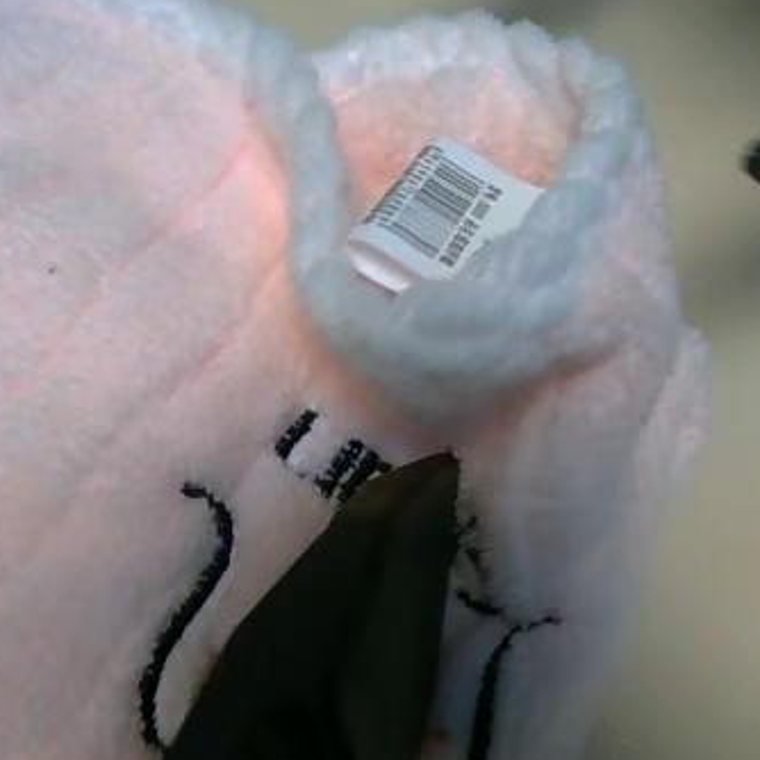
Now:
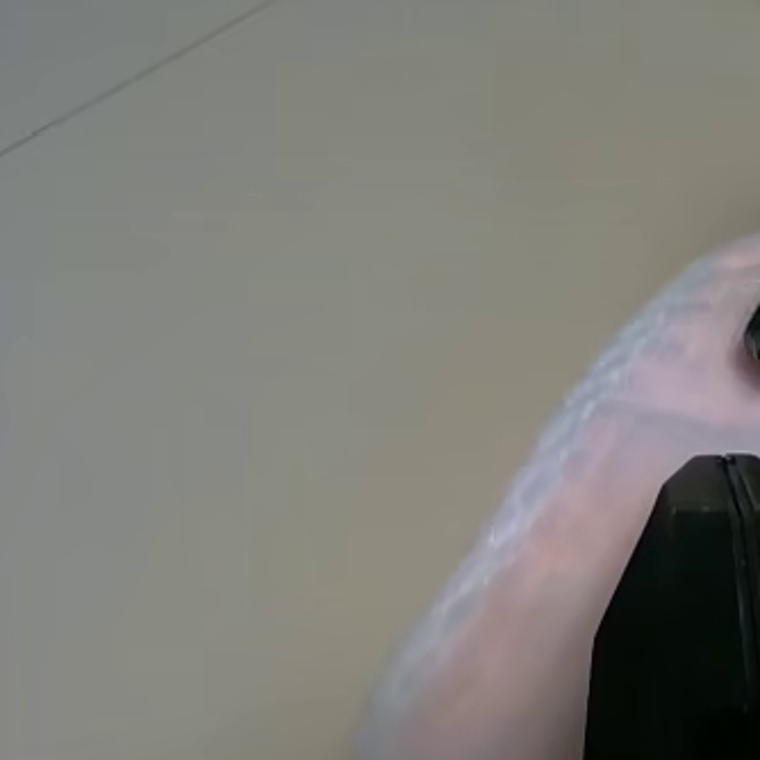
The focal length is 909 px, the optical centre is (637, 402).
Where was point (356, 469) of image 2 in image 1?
out of view
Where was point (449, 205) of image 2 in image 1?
out of view
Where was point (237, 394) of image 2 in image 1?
out of view
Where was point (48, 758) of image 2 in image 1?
out of view
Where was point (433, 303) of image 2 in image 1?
out of view
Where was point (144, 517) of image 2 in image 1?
out of view
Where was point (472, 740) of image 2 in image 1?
out of view
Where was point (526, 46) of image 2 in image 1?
out of view
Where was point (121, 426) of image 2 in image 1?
out of view
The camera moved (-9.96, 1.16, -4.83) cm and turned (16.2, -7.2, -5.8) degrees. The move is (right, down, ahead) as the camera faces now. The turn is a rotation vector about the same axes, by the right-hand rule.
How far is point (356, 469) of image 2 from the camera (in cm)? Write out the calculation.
Match in image 1: out of view, so can't triangulate
Estimated depth ≈ 21.8 cm
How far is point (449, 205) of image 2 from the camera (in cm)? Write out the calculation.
Match in image 1: out of view, so can't triangulate
Estimated depth ≈ 29.3 cm
